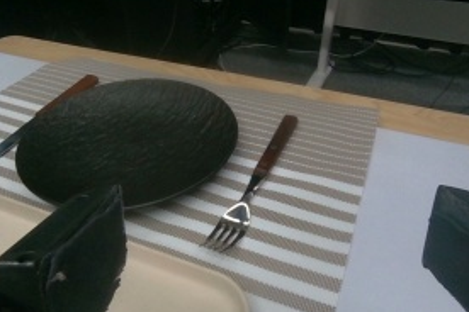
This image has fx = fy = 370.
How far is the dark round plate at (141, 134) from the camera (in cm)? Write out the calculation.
Actual size ≈ 20.3 cm
Opposite edges: (19, 144), (235, 144)
Size in the image = 235 − 19 = 216 px
Distance from the camera = focal length × actual size / size in the image = 370 × 20.3 / 216 = 34.8 cm
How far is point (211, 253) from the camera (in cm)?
28.1
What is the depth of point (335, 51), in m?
1.950
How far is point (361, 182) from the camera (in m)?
0.336
